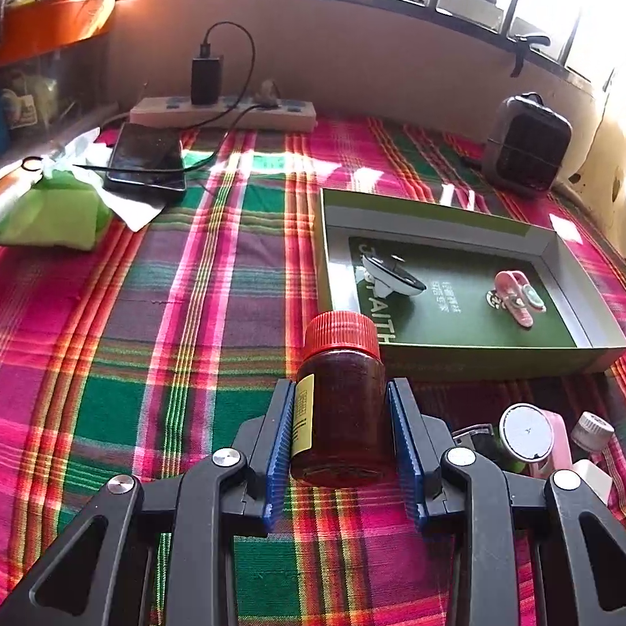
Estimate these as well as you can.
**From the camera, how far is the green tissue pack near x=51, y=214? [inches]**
About 7.4 inches

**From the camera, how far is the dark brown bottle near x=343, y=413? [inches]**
About 3.8 inches

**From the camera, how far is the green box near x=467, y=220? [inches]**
About 11.6 inches

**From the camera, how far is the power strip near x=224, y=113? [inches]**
About 15.6 inches

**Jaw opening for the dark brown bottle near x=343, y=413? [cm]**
About 2.7 centimetres

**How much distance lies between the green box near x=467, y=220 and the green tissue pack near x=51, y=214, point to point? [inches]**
About 13.2 inches

